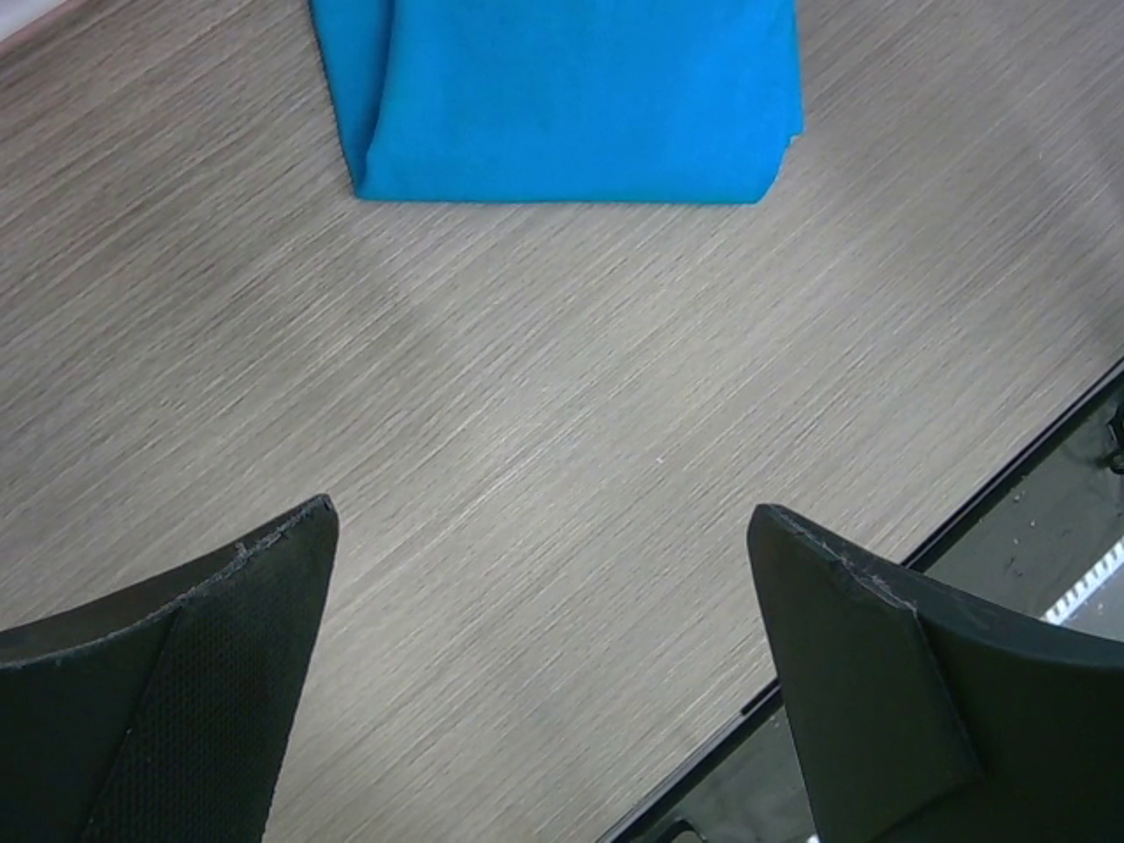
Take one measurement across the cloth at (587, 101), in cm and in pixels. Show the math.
Physical size ≈ 22.4 cm
Opposite edges: (334, 101), (799, 101)
Size in the image = 799 − 334 = 465 px
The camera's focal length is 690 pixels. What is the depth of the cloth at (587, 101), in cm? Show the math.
Distance = focal length × physical size / size in the image = 690 × 22.4 / 465 = 33.2 cm
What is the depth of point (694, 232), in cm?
36.9
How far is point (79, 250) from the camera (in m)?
0.287
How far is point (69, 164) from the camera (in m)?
0.281
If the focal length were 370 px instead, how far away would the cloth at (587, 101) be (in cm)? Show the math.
Distance = focal length × physical size / size in the image = 370 × 22.4 / 465 = 17.8 cm
